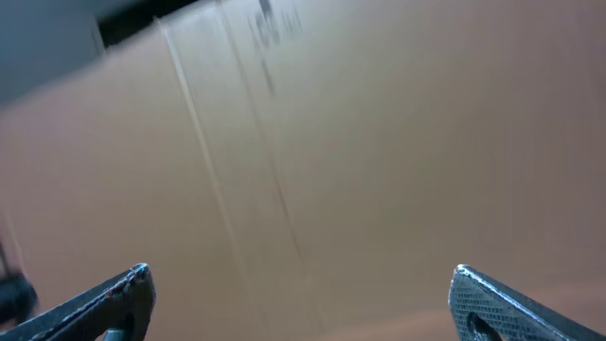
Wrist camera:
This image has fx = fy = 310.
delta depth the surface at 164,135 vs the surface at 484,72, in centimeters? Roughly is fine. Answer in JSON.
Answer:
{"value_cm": 15}
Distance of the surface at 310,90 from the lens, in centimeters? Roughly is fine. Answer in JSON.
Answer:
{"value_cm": 63}
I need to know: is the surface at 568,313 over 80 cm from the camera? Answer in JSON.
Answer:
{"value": false}
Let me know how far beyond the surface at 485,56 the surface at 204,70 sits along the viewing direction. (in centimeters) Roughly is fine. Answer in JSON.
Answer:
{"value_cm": 12}
